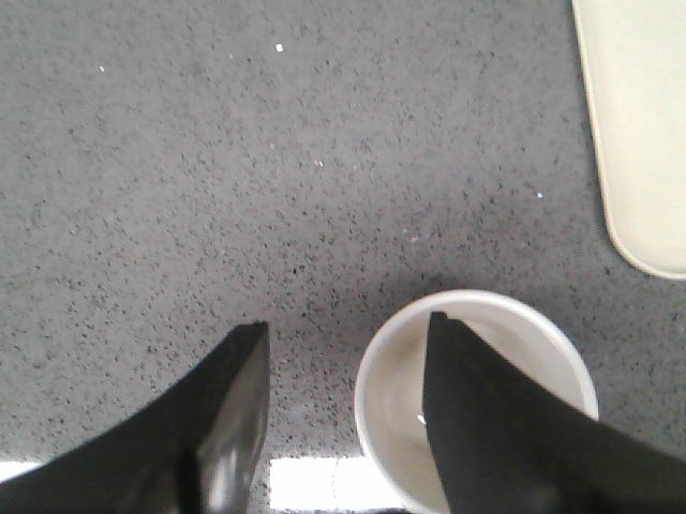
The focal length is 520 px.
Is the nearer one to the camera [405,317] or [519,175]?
[405,317]

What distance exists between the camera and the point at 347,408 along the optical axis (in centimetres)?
30.1

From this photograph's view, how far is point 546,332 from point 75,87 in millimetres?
355

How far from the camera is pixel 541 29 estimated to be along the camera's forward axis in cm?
34.7

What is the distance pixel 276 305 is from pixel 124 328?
0.320 feet

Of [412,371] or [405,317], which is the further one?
[412,371]

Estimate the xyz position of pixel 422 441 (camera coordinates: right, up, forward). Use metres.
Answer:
(0.043, -0.113, 0.287)

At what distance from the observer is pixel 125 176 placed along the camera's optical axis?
0.360 meters

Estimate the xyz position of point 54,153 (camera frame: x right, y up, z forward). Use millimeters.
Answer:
(-203, 56, 372)

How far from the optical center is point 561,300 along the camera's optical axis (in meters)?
0.302

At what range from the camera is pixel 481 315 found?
23.7 cm

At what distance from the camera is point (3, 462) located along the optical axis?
0.319 meters

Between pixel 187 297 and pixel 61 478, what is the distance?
277 mm

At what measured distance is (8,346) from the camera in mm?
340

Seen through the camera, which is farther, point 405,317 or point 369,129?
point 369,129

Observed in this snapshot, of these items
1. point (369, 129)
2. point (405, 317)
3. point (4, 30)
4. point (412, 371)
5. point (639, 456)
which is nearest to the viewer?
point (639, 456)

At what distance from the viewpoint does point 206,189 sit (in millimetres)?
349

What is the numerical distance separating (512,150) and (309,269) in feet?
0.481

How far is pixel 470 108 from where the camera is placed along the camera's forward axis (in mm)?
339

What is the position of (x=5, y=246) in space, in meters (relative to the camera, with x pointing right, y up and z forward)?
(-0.229, -0.009, 0.359)

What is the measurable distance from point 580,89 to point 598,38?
0.037m

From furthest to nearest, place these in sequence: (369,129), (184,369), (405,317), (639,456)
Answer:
(369,129) > (184,369) > (405,317) > (639,456)

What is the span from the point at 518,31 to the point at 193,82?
0.224 meters
